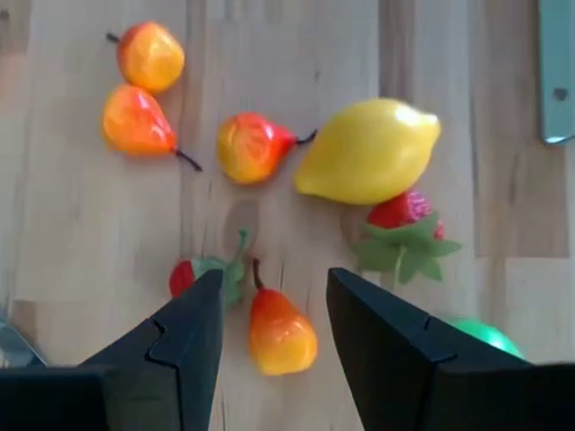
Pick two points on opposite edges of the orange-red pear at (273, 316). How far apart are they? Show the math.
Physical size ≈ 2.3 cm
Endpoints: (250, 316), (306, 316)
Apparent size = 306 − 250 = 56 px
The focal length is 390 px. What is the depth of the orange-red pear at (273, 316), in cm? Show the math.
Depth = focal length × physical size / apparent size = 390 × 2.3 / 56 = 16.0 cm
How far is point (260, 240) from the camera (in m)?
0.186
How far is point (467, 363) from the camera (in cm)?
5.7
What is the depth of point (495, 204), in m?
0.183
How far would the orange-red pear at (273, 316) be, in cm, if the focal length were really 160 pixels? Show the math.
Depth = focal length × physical size / apparent size = 160 × 2.3 / 56 = 6.6 cm
